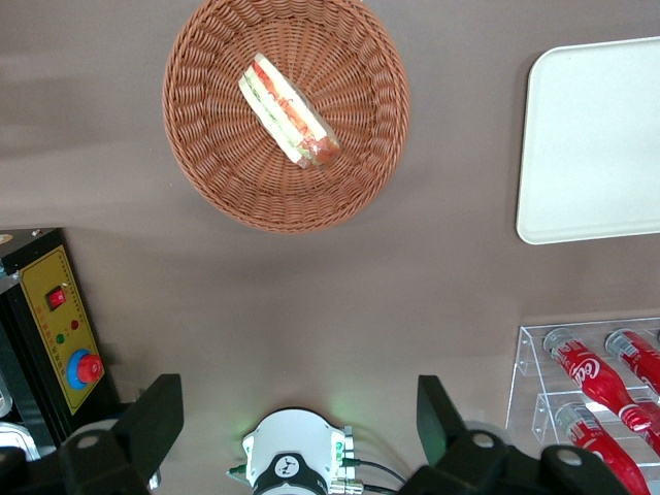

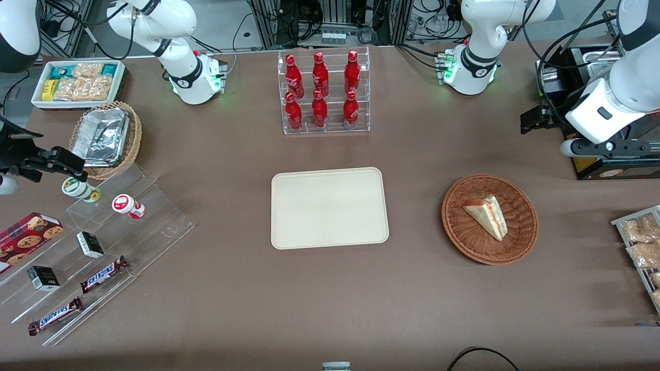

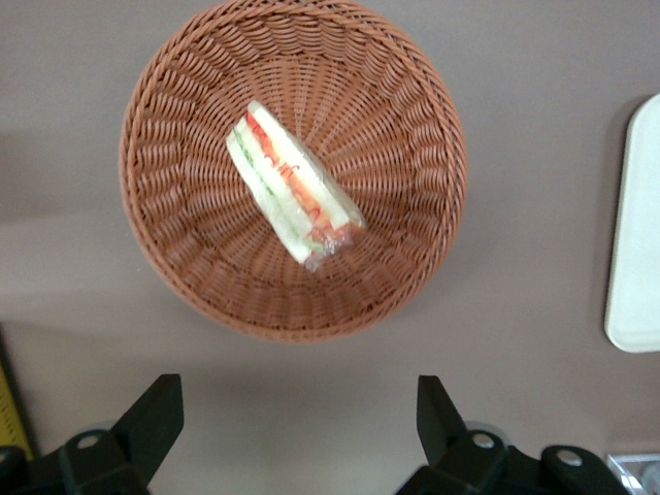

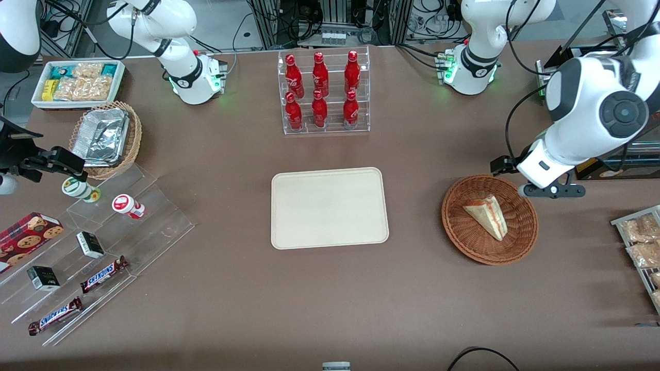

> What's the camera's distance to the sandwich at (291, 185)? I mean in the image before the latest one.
11.4in.
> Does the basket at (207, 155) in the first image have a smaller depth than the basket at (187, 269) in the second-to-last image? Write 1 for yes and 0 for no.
0
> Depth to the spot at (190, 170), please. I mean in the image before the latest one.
14.8in.
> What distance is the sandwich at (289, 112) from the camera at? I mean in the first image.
16.9in.
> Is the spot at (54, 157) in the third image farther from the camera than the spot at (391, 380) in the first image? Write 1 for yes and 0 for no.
0
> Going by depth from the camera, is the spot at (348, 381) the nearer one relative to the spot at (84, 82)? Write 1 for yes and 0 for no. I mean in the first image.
0
